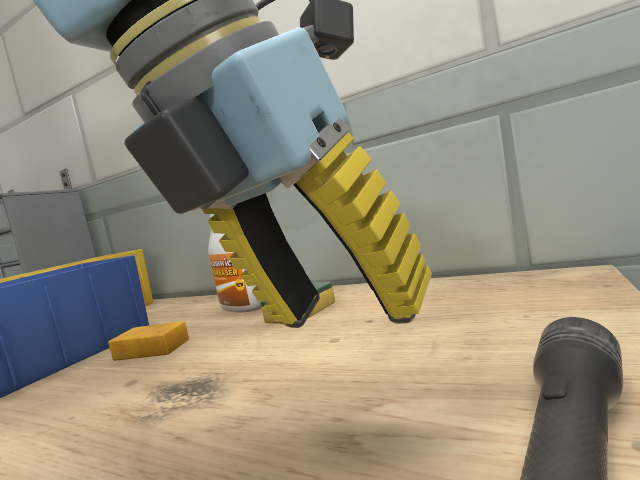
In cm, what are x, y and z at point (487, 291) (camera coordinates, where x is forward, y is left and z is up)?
(46.8, -21.0, -6.5)

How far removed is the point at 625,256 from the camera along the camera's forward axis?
1.557ft

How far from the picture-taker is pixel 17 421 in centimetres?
36.1

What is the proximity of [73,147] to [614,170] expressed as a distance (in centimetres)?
109.8

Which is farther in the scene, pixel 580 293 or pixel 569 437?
pixel 580 293

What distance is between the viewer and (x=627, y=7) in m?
0.433

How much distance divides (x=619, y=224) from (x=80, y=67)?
1.084 m

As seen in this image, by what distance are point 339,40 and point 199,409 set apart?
29.6 centimetres

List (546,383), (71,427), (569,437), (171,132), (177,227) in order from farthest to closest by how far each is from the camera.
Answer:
(177,227), (71,427), (546,383), (569,437), (171,132)

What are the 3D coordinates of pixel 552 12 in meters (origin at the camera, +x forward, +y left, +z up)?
(0.463, -0.289, 0.283)

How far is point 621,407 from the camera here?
0.217 meters

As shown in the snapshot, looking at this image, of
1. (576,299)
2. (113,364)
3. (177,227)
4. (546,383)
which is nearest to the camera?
(546,383)

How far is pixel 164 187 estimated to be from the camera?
14.8cm

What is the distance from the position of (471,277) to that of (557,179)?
17.1cm

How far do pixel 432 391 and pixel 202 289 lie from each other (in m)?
0.647

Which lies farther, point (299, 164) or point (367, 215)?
point (367, 215)

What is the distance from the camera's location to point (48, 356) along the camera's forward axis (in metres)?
0.478

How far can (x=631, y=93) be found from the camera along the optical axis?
0.444 m

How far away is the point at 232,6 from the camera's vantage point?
137 mm

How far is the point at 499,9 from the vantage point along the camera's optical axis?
0.487 m

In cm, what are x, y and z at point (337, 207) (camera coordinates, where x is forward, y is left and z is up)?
(15.8, -0.7, 1.4)

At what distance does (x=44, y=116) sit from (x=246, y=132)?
1.103m

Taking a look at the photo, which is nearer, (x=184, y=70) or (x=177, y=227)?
(x=184, y=70)
